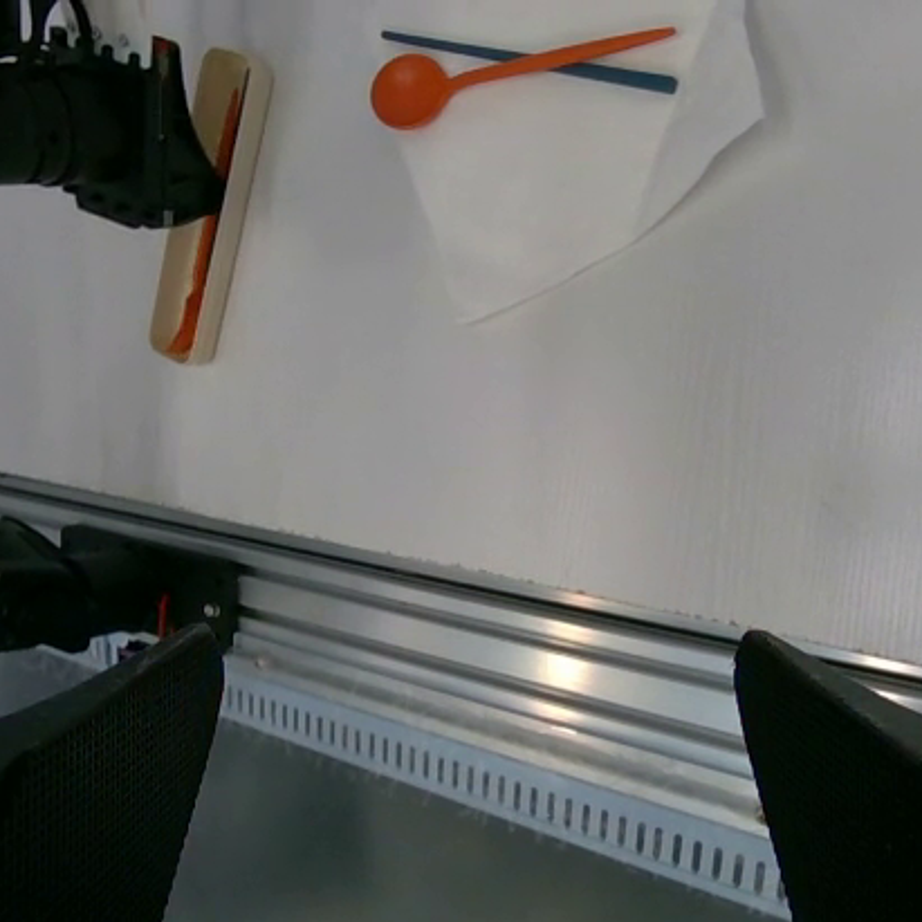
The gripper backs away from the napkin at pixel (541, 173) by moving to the left.
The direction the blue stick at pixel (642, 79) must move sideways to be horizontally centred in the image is left.
